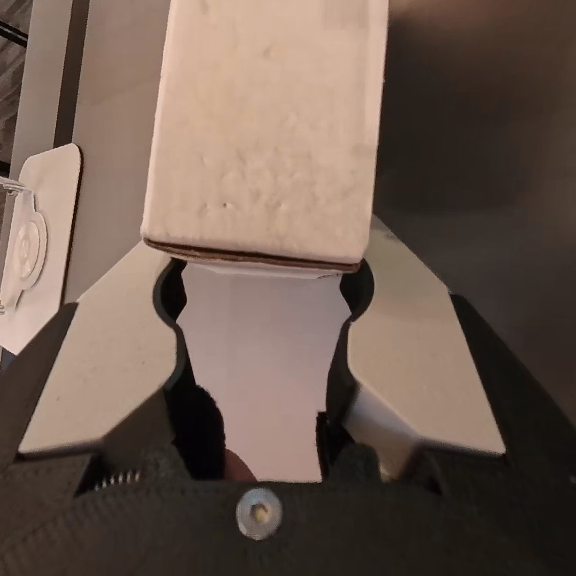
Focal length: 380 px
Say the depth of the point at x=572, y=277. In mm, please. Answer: The picture puts the point at x=572, y=277 at a depth of 135mm.
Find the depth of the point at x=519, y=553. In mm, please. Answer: Along the camera's viewing axis, the point at x=519, y=553 is 52mm out.
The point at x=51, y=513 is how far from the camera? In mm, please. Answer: The range from the camera to the point at x=51, y=513 is 53mm.
